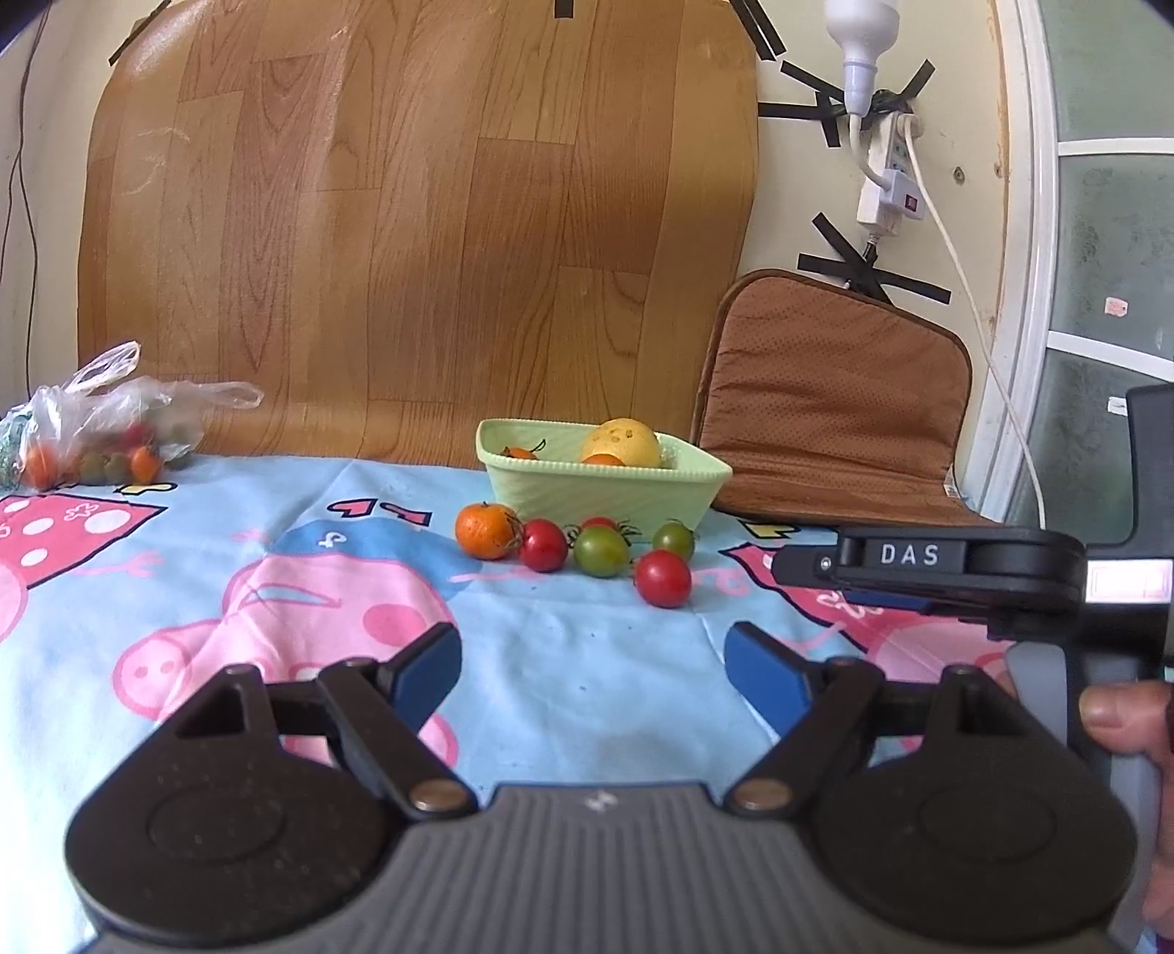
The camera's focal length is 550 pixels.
> hey which is further back, the yellow fruit at (625, 439) or the pale green basket
Answer in a sentence.
Between the yellow fruit at (625, 439) and the pale green basket, the one lying at greater depth is the yellow fruit.
> Estimate the distance that separates the orange tomato at (486, 531) and the brown cushion at (829, 398). (Unit: inches) Round it. Answer in a sentence.
In the real scene, the orange tomato at (486, 531) and the brown cushion at (829, 398) are separated by 17 inches, point to point.
> Work out how far the yellow fruit at (625, 439) is from the pale green basket at (556, 488). (Unit: inches) Round it. Answer in a sentence.
The vector from the yellow fruit at (625, 439) to the pale green basket at (556, 488) has a length of 5 inches.
